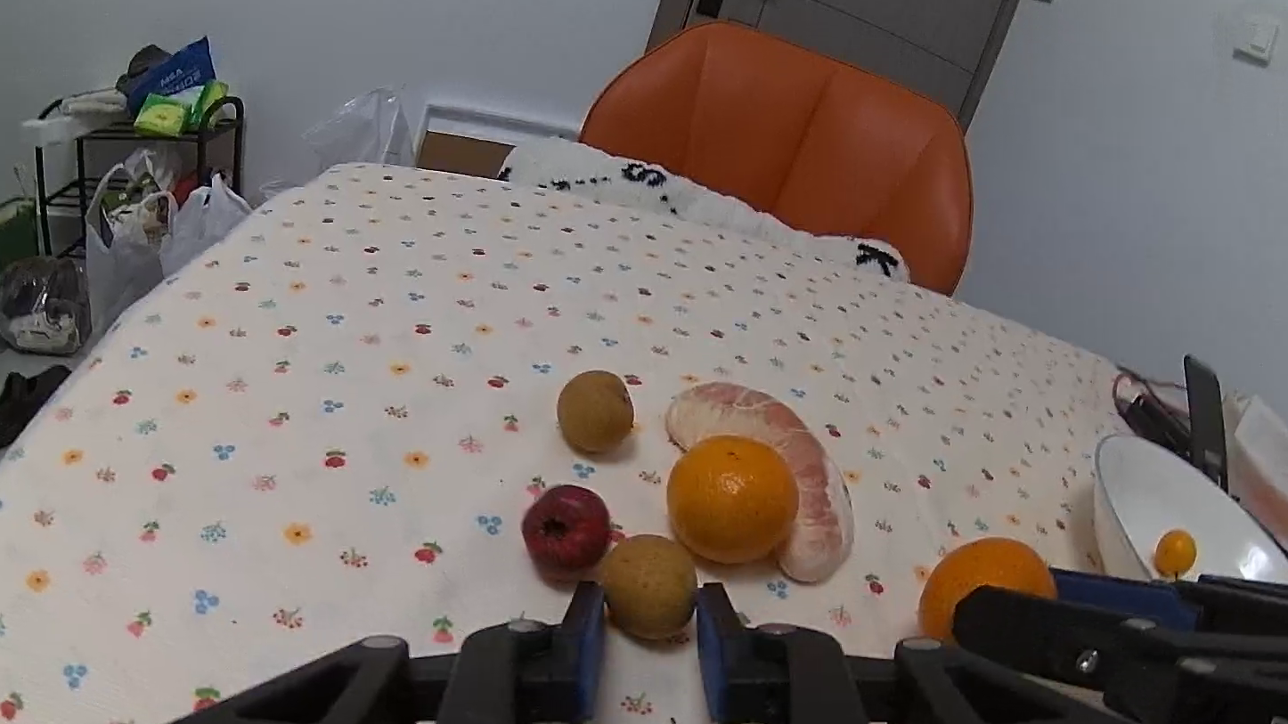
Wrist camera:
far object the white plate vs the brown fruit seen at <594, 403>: The white plate.
